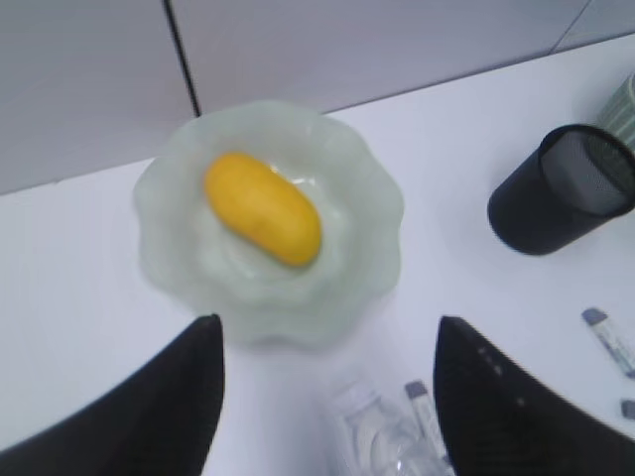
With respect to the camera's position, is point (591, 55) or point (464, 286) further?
point (591, 55)

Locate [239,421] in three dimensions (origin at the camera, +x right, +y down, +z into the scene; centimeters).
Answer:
(-6.1, 15.7, 38.5)

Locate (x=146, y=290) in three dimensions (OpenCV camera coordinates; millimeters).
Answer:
(-144, 58, 413)

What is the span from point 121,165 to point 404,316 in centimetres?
28.9

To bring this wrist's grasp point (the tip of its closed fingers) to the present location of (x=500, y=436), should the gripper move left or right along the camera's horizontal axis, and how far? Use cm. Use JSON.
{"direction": "right", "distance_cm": 2.7}

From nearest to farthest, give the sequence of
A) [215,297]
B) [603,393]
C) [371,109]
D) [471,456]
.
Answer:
1. [471,456]
2. [215,297]
3. [603,393]
4. [371,109]

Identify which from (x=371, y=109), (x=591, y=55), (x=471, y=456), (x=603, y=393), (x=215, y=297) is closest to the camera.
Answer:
(x=471, y=456)

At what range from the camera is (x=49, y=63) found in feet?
1.049

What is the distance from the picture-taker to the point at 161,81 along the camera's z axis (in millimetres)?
371

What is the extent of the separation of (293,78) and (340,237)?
14.4 centimetres

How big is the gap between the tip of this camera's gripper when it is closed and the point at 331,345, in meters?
0.296

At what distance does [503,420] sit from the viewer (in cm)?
8.0

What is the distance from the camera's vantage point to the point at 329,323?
0.388m

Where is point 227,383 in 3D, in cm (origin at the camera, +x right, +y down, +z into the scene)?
(-7.2, 13.0, 39.4)

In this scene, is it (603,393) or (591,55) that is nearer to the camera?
(603,393)

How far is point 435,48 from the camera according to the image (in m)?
0.459

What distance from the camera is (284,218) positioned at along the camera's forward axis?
38.5cm

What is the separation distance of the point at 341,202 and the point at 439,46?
173 mm

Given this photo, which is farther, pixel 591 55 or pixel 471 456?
pixel 591 55

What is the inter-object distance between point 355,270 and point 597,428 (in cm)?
33.0

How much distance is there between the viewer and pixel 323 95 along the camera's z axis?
0.460 m

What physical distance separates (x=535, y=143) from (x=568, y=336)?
188 mm

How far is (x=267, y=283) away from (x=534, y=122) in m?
0.313

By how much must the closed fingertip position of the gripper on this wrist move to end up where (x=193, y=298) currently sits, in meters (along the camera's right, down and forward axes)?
(-0.096, 0.023, 0.249)

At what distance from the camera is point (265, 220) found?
386mm

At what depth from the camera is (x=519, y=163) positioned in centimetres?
47.8

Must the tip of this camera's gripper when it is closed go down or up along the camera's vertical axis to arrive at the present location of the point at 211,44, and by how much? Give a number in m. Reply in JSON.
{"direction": "up", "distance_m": 0.163}
